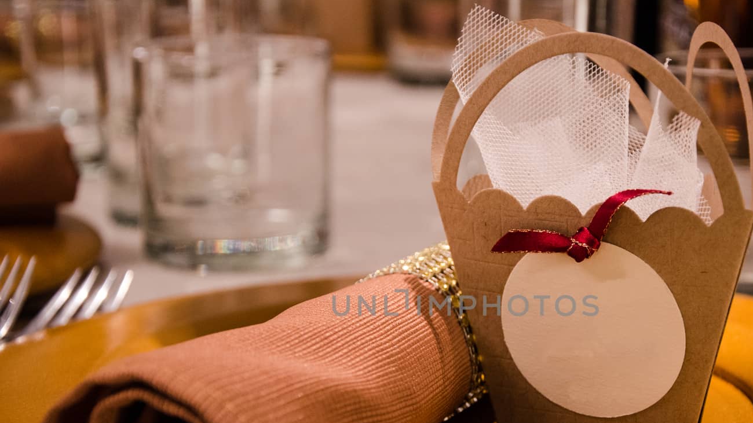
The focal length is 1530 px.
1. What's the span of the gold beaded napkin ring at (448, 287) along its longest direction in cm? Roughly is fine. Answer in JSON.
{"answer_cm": 5}
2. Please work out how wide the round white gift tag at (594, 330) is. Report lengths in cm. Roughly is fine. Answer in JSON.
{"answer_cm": 6}
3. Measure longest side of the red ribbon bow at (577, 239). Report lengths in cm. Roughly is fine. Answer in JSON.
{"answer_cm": 5}
